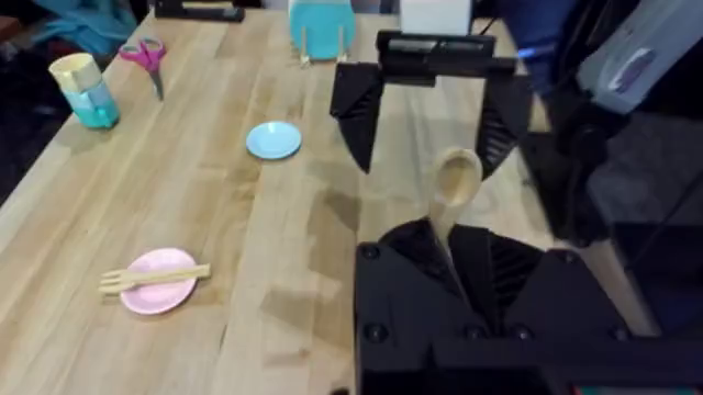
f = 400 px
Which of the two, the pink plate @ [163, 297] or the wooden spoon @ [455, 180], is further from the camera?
pink plate
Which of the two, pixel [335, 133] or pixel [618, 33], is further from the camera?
pixel [335, 133]
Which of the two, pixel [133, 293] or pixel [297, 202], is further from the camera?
pixel [297, 202]
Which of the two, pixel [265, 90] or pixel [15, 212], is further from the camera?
pixel [265, 90]
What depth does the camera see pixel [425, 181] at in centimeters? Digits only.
55.6
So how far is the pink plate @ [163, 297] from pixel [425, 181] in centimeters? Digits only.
35.6
